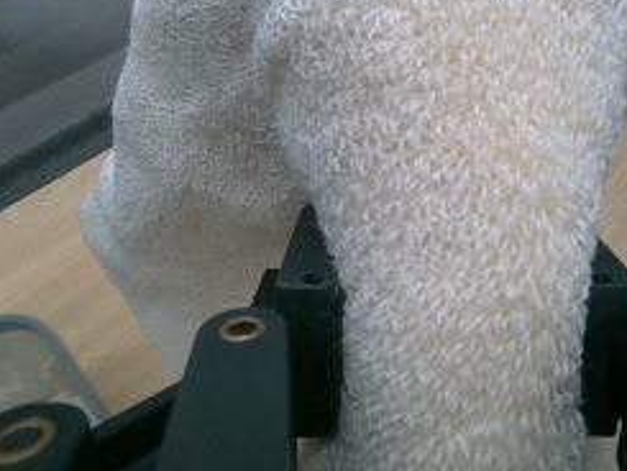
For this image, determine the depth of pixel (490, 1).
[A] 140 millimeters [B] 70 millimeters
B
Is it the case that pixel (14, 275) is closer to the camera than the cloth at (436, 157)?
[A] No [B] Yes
A
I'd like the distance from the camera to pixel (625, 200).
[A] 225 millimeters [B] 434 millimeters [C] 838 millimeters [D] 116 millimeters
B
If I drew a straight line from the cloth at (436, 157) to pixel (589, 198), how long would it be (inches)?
0.9 inches
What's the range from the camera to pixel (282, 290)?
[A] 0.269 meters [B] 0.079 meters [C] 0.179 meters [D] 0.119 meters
B
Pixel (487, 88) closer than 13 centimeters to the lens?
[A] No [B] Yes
B
